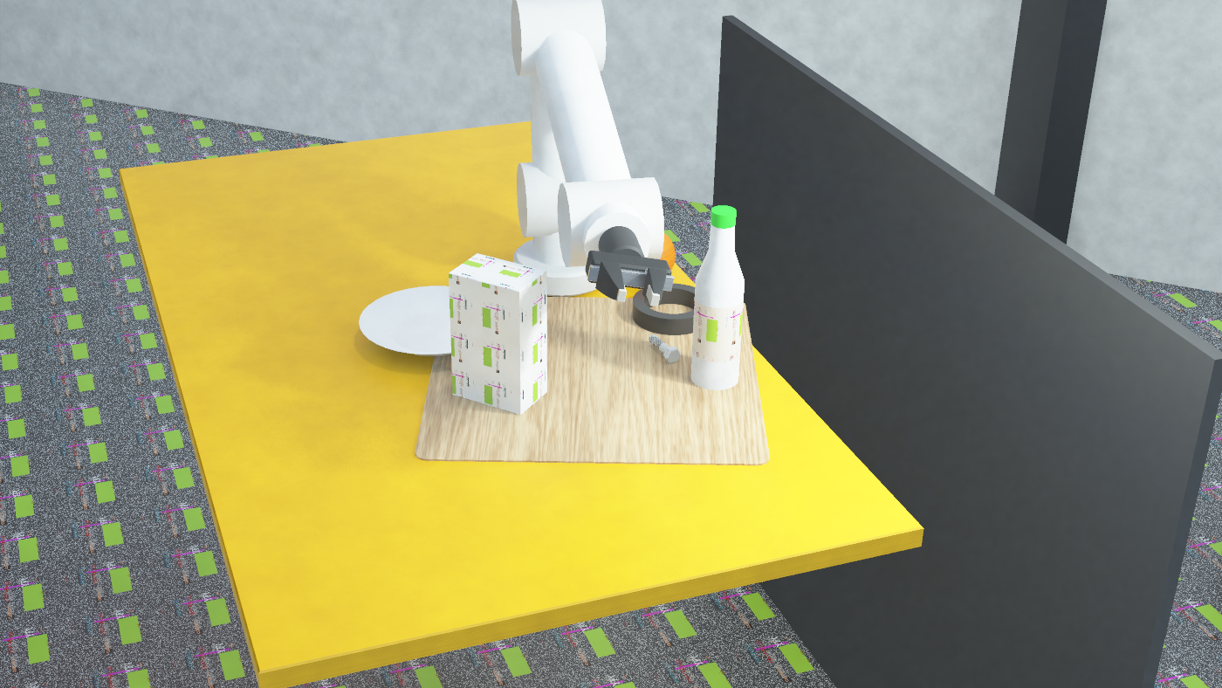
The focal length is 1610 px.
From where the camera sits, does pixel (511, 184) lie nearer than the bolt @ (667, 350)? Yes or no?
no
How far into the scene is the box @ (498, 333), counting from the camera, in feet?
It's about 6.2 feet away.
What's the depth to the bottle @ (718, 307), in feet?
6.4 feet from the camera.
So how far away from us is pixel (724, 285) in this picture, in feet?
Approximately 6.4 feet.
